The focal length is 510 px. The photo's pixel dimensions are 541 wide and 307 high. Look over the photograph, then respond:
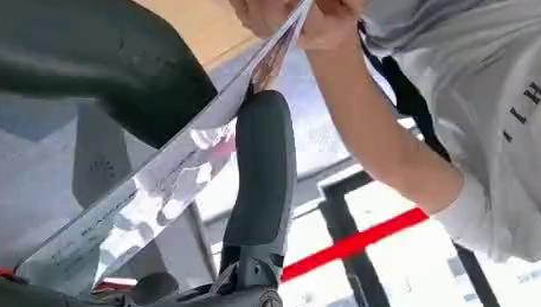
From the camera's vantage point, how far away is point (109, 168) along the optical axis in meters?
1.310

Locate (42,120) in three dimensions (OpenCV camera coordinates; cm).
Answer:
(-88.9, -12.9, 193.8)

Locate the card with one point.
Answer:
(168, 184)

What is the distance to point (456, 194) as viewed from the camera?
72.3cm

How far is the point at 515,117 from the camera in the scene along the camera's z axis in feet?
2.534

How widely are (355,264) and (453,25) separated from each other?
116.09 inches

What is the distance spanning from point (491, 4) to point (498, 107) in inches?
7.13

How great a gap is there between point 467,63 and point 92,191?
0.945 metres

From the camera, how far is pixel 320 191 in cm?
373.9

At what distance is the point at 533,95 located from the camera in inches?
30.20

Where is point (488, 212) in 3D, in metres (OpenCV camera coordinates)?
(0.308, 0.086, 0.748)

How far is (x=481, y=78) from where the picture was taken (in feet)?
2.753

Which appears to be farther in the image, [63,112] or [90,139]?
[63,112]

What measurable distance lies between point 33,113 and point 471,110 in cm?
159.9

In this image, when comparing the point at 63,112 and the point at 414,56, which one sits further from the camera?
the point at 63,112

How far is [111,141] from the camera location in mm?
1335

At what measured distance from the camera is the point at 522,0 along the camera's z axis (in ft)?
2.762

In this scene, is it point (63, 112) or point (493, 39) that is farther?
point (63, 112)
